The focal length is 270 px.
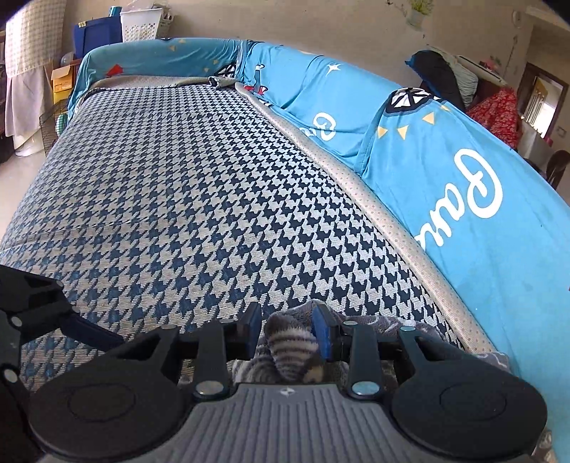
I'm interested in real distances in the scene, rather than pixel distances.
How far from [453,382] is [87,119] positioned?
2.412 feet

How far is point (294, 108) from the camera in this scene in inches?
20.87

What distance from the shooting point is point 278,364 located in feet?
0.400

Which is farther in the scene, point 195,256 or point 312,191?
point 312,191

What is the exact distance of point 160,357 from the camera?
0.217 feet

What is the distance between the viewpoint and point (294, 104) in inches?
20.85

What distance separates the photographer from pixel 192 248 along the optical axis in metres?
0.256

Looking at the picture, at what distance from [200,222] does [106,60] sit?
0.793 metres

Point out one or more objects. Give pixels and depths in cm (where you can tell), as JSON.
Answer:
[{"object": "garment", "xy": [289, 345], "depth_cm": 12.4}, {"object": "white basket", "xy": [139, 24]}, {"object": "backrest", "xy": [463, 178], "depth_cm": 25.3}, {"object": "seat", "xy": [178, 196], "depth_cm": 31.1}]

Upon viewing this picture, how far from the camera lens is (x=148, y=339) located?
0.250 feet

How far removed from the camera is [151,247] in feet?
0.812

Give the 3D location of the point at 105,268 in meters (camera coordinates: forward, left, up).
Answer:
(0.215, 0.177, -0.021)

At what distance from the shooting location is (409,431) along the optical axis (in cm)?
4.0

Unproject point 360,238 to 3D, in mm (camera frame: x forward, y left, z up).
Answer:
(300, -85, 10)

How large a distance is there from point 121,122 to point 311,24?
1.548 meters

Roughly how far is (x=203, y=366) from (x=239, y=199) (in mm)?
271

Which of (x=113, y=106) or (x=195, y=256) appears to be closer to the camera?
(x=195, y=256)

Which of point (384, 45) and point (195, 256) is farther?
point (384, 45)
